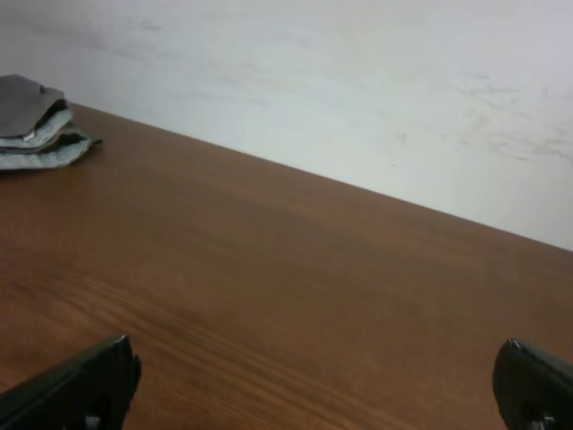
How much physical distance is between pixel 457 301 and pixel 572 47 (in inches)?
13.86

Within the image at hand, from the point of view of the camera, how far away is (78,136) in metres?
0.564

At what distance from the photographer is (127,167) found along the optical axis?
1.907 feet

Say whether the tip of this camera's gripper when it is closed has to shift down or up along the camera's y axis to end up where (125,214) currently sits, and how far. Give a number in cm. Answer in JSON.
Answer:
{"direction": "up", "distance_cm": 3.5}

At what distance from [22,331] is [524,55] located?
2.009ft

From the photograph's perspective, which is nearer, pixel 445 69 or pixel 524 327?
pixel 524 327

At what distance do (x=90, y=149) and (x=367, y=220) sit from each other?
1.429 ft

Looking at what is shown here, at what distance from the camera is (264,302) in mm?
368

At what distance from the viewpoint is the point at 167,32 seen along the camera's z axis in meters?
0.660

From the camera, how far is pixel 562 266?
19.84 inches

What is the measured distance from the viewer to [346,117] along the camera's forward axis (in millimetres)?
601

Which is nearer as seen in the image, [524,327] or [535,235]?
[524,327]

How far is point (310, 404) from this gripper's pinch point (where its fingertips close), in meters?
0.211

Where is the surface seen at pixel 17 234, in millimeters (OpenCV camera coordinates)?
(-271, 20, 409)

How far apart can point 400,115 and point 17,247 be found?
1.638 ft

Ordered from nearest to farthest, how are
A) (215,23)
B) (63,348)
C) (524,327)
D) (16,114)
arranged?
(63,348) < (524,327) < (16,114) < (215,23)

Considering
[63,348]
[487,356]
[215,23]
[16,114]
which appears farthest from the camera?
[215,23]

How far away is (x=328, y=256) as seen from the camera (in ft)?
1.482

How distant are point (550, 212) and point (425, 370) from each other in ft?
1.235

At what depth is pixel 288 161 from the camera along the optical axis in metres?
0.671

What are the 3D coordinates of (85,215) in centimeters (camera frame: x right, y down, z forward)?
(-22.7, 0.1, 45.7)

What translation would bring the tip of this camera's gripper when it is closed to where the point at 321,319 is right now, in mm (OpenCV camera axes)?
(26, 62, 263)

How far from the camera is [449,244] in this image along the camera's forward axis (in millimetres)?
513

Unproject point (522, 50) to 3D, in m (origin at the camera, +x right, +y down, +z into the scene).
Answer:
(0.306, -0.213, 0.476)

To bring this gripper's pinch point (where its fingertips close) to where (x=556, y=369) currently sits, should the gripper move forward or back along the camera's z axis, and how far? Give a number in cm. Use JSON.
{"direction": "back", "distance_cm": 2.4}

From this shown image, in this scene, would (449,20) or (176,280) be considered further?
(449,20)

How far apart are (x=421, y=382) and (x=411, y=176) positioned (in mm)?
363
